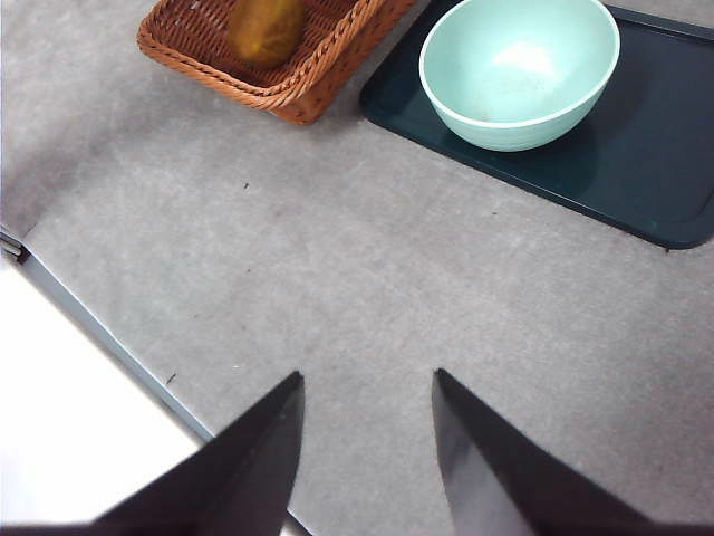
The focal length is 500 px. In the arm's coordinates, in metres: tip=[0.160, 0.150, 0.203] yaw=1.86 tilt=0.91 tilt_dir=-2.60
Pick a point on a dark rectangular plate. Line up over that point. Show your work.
Dark rectangular plate: pixel (630, 168)
Spot straight below the gripper: (467, 475)
Gap right in the picture ≈ 0.120 m
Gap up in the picture ≈ 0.179 m
Picture right, in the arm's axes = (cos(yaw), sin(yaw)) = (cos(1.86), sin(1.86)) = (-0.285, 0.958)
Picture up, in the arm's axes = (-sin(yaw), cos(yaw)) = (-0.958, -0.285)
Move = gap right * picture right + gap up * picture up = 0.120 * (-0.285, 0.958) + 0.179 * (-0.958, -0.285) = (-0.206, 0.064) m
Target = tip + move = (0.160, 0.150) + (-0.206, 0.064) = (-0.046, 0.214) m
Distance to move = sqrt((-0.206)^2 + 0.064^2) = 0.216 m
Already lined up (within 0.02 m)? 0.216 >= 0.02, so no
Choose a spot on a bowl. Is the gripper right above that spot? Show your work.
Bowl: pixel (514, 72)
Spot straight below the gripper: (467, 475)
Gap right in the picture ≈ 0.061 m
Gap up in the picture ≈ 0.271 m
Picture right, in the arm's axes = (cos(yaw), sin(yaw)) = (cos(1.86), sin(1.86)) = (-0.285, 0.958)
Picture up, in the arm's axes = (-sin(yaw), cos(yaw)) = (-0.958, -0.285)
Move = gap right * picture right + gap up * picture up = 0.061 * (-0.285, 0.958) + 0.271 * (-0.958, -0.285) = (-0.277, -0.019) m
Target = tip + move = (0.160, 0.150) + (-0.277, -0.019) = (-0.117, 0.131) m
Distance to move = sqrt((-0.277)^2 + (-0.019)^2) = 0.278 m
Lined up (within 0.02 m)? 0.278 >= 0.02, so no
